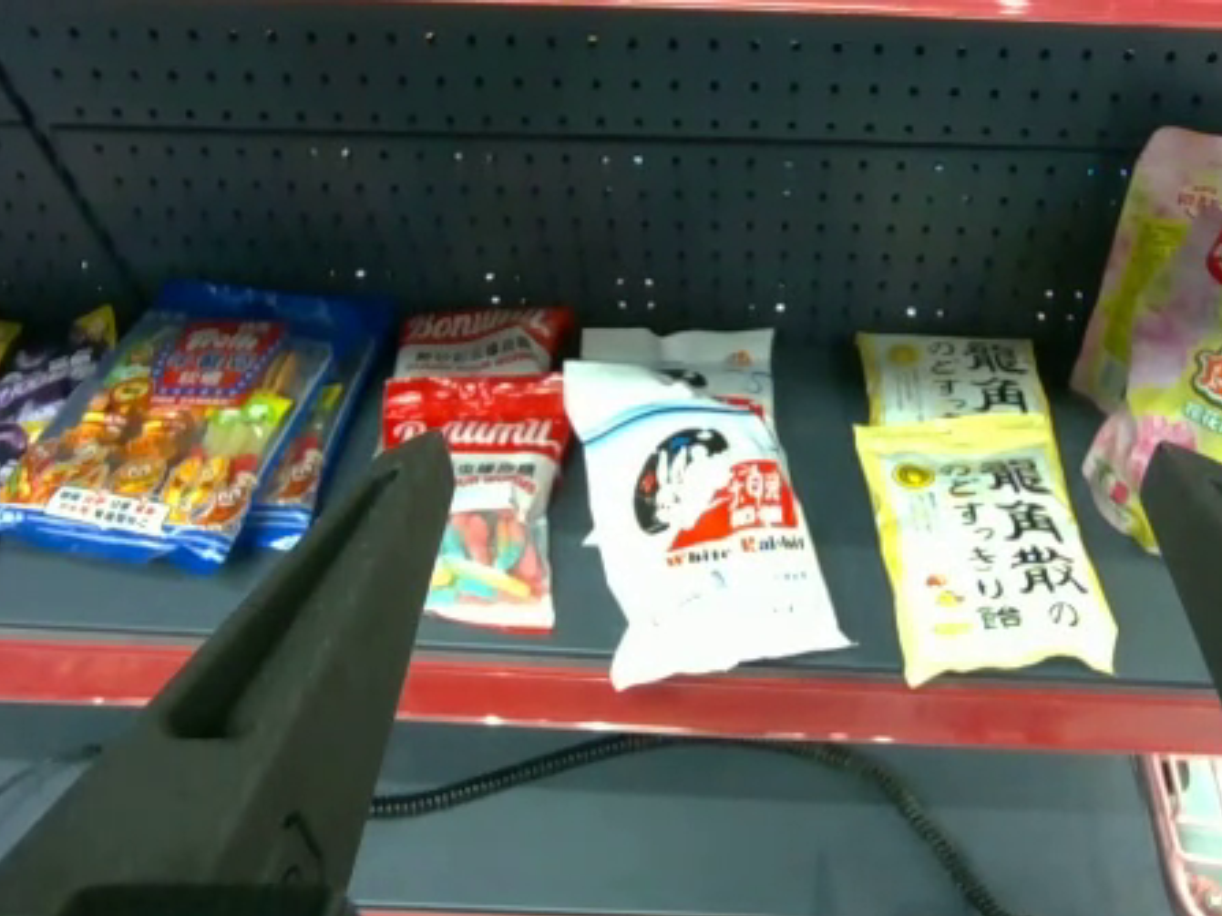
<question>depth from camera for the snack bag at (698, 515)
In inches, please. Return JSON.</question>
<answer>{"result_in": 19.0}</answer>
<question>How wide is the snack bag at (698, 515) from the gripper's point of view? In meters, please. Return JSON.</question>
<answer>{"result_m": 0.107}</answer>
